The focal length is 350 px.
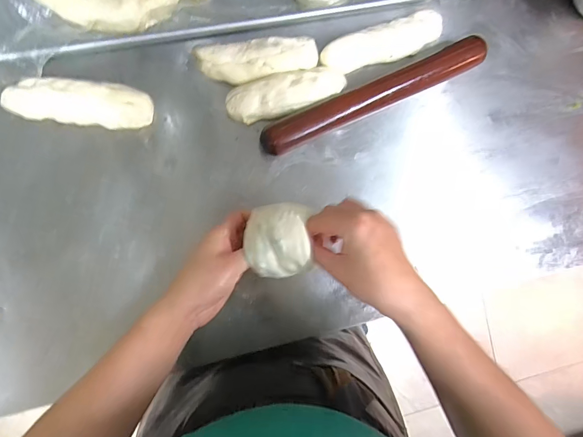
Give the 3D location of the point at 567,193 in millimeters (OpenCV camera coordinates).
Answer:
(399, -36, 510)

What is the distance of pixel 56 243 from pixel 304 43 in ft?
1.312

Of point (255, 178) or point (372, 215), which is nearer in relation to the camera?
point (372, 215)

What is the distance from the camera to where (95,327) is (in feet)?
1.390

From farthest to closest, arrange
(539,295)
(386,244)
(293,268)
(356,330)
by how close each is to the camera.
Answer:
(539,295) > (356,330) > (293,268) > (386,244)

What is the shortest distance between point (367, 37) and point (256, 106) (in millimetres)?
174

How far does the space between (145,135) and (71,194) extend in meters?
0.116

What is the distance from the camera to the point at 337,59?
0.467 meters

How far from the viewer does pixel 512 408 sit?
28.2 centimetres

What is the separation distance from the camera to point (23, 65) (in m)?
0.391

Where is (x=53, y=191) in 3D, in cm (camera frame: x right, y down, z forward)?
(-29.3, -3.3, 43.4)

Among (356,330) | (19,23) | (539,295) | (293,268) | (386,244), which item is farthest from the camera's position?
(539,295)

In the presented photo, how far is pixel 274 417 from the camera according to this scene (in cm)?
29.4

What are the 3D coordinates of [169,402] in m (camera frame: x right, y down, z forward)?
(-0.154, 0.233, 0.446)

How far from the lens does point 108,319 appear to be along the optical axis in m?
0.426

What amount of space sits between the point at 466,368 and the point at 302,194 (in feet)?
0.906

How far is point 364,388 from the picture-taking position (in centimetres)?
41.1

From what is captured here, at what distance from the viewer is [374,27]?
0.470 m

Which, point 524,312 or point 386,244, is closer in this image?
point 386,244

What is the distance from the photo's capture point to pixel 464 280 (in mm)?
1575

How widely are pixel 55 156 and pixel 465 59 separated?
542 mm

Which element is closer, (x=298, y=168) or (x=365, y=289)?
(x=365, y=289)

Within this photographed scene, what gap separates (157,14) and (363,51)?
26.5cm
